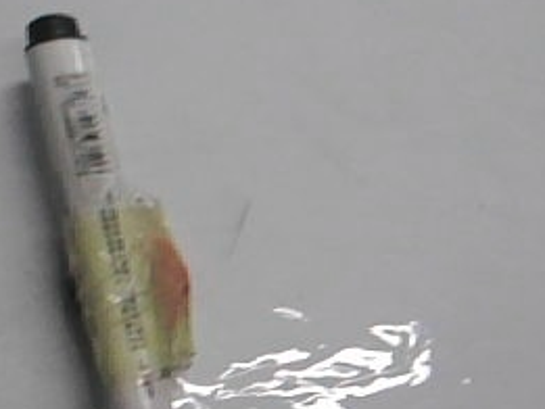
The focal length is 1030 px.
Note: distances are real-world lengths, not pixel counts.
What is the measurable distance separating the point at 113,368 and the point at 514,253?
12.2 cm

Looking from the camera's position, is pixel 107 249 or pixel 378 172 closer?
pixel 107 249

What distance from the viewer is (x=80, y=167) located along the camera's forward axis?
0.795 ft

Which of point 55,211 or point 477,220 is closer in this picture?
point 55,211

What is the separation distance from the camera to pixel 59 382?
260 mm

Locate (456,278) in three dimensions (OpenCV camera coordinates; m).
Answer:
(0.052, 0.021, 0.289)

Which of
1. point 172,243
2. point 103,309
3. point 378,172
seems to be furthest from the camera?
point 378,172

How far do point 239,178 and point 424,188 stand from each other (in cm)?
5.3

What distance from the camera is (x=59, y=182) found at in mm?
245

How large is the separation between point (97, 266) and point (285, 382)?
0.213 ft

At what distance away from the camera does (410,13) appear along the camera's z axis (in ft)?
0.969

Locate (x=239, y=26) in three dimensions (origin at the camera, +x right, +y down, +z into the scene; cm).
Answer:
(-0.9, -4.8, 28.3)

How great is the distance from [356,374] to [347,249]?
34 millimetres

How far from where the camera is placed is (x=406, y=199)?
0.946 feet

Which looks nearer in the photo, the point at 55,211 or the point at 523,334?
the point at 55,211

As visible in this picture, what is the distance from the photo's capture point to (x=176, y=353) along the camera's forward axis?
10.00 inches

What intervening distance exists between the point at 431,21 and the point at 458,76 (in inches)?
0.67

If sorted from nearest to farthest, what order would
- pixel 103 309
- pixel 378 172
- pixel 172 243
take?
pixel 103 309
pixel 172 243
pixel 378 172

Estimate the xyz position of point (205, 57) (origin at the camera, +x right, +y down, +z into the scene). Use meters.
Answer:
(-0.018, -0.039, 0.280)

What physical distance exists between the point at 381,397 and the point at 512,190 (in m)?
0.071

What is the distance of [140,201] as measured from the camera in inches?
10.11

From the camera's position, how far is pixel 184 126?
0.276 meters

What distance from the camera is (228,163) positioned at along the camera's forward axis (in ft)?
0.911
